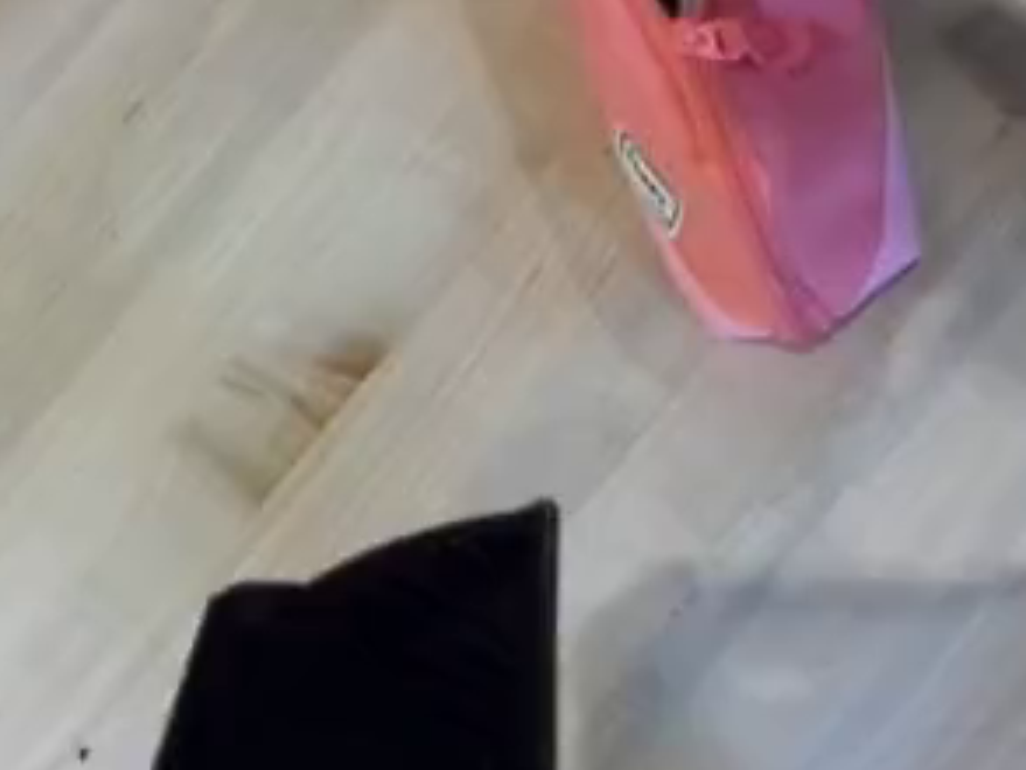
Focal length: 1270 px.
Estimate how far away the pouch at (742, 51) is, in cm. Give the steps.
Actual size ≈ 9.1 cm
Opposite edges: (597, 88), (875, 18)
Apparent size = √((875 - 597)² + (88 - 18)²) = 287 px
Distance from the camera = focal length × actual size / apparent size = 1270 × 9.1 / 287 = 40.3 cm
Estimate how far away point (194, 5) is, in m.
0.499
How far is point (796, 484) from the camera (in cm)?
42.6
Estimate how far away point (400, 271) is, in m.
0.464
